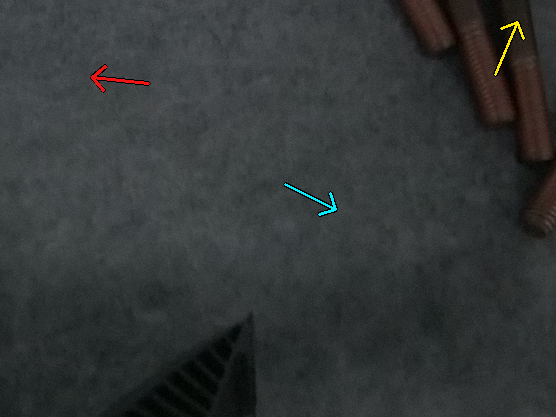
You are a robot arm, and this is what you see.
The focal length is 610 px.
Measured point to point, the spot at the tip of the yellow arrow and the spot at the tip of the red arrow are 0.122 m apart.
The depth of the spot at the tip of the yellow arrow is 0.180 m.
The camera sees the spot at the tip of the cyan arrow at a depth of 0.164 m.
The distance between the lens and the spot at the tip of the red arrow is 0.171 m.
